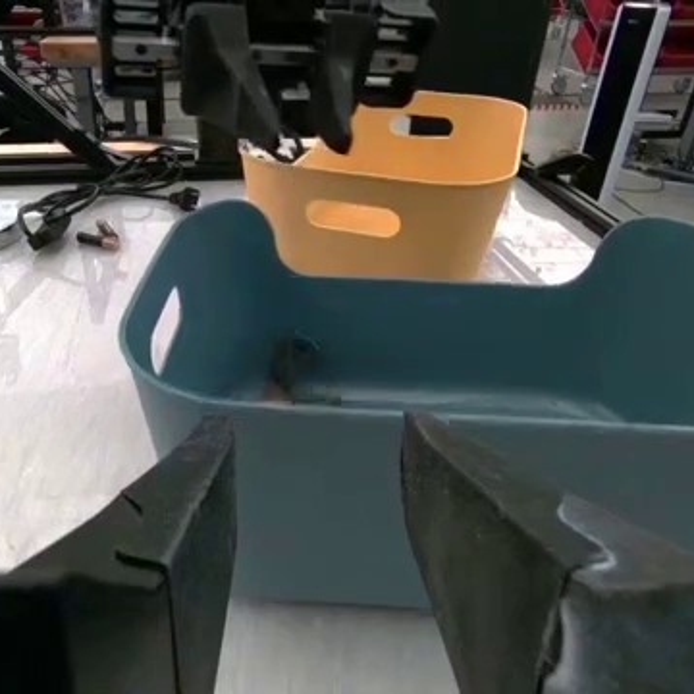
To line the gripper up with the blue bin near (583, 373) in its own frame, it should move 0.171 metres to the right and 0.084 metres down.
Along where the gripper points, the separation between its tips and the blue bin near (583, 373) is 0.234 metres.
